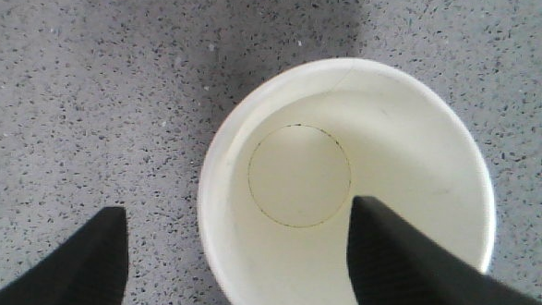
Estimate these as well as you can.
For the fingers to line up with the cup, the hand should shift 2.0 inches right.
